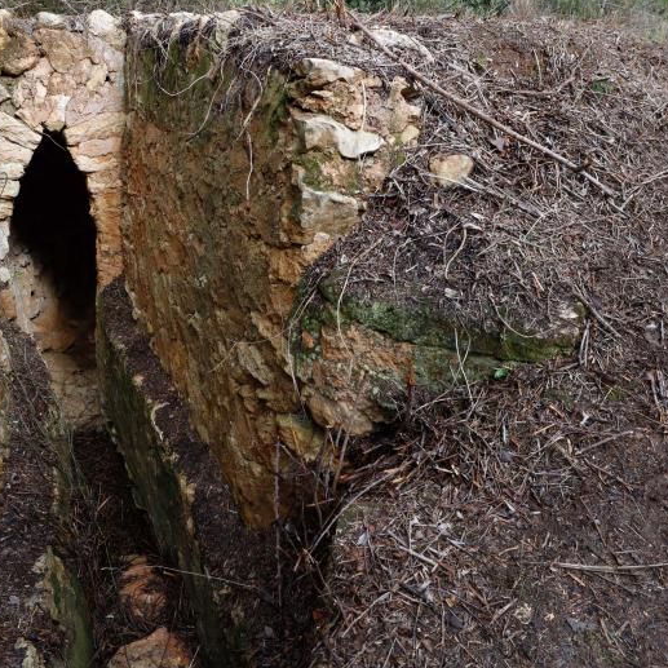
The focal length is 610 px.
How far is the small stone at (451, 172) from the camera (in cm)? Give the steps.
Endpoints: (429, 168), (473, 168)
Actual span ≈ 18.6 cm
Span in pixels = 473 − 429 = 44 px
Distance = focal length × actual span ÷ span in pixels = 610 × 18.6 ÷ 44 = 257.9 cm
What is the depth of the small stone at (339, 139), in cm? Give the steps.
Endpoints: (294, 121), (384, 141)
Actual span ≈ 37.2 cm
Span in pixels = √((384 − 294)² + (141 − 121)²) = 92 px
Distance = focal length × actual span ÷ span in pixels = 610 × 37.2 ÷ 92 = 246.7 cm
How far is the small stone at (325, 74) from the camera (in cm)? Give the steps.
Endpoints: (297, 73), (362, 73)
Actual span ≈ 26.1 cm
Span in pixels = 362 − 297 = 65 px
Distance = focal length × actual span ÷ span in pixels = 610 × 26.1 ÷ 65 = 244.9 cm
